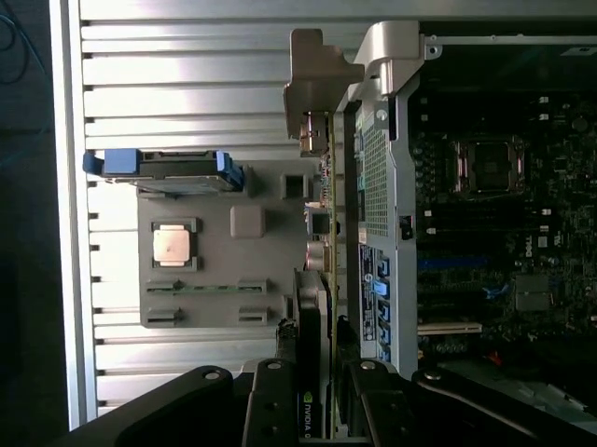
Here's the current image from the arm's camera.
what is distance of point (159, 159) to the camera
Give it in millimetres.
approximately 306 millimetres
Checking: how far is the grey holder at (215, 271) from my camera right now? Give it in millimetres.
approximately 460 millimetres
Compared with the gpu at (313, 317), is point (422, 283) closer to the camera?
no
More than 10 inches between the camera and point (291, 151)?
yes
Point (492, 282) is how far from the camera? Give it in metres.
approximately 0.457 metres
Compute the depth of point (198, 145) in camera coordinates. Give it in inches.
approximately 18.2 inches
